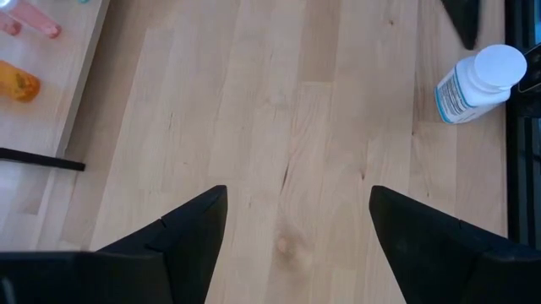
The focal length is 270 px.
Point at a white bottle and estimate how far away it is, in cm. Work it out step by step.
Position in the image: (472, 89)
Edge pixels: (468, 57), (493, 108)
Size in the image = sqrt((493 - 468)^2 + (108 - 57)^2) = 57 px
Real size ≈ 5.3 cm
Depth = focal length * real size / size in the image = 270 * 5.3 / 57 = 25.1 cm
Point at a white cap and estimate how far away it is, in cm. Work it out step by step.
Position in the image: (500, 64)
Edge pixels: (483, 49), (517, 83)
Size in the image = sqrt((517 - 483)^2 + (83 - 49)^2) = 48 px
Real size ≈ 3.9 cm
Depth = focal length * real size / size in the image = 270 * 3.9 / 48 = 21.9 cm
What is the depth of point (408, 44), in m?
0.333
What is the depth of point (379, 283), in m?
0.283
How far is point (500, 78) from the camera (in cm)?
22.7
